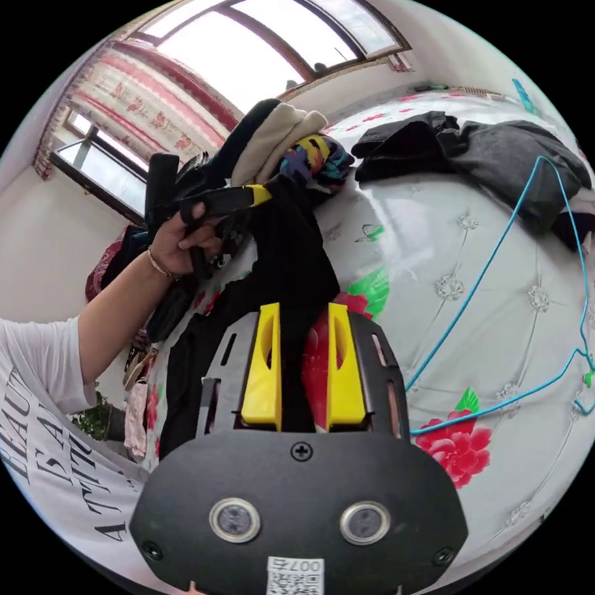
<question>Depth reading at pixel (375, 170) (m)?</question>
<answer>0.352 m</answer>
<question>What distance separates the bed cover @ (438, 206) from the camera (m)?</question>
<answer>0.239 m</answer>
<question>From this vantage point, how far off is pixel (331, 208) (m)?</question>
<answer>0.420 m</answer>
